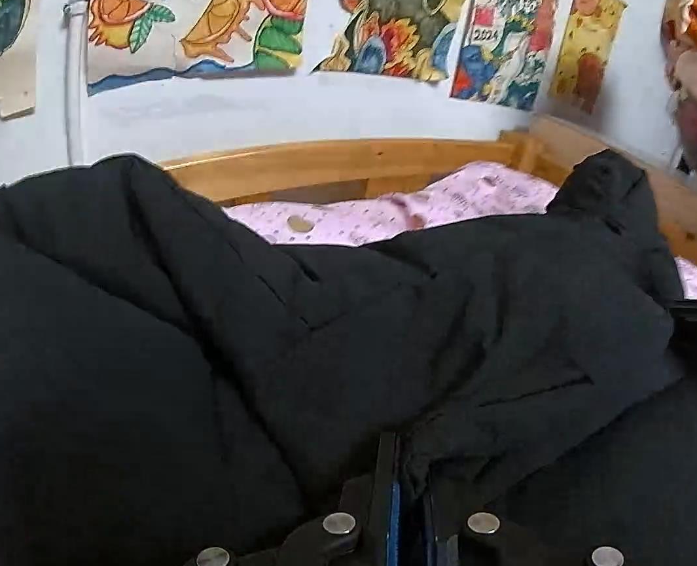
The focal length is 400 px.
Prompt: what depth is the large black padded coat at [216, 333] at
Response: 12.8 centimeters.

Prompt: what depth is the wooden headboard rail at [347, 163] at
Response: 50.2 centimeters.

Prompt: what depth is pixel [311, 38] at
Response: 44.7 centimeters.

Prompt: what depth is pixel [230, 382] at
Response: 12.4 centimeters.

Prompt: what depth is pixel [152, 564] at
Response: 7.2 centimeters.

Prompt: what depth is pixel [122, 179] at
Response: 13.5 centimeters.

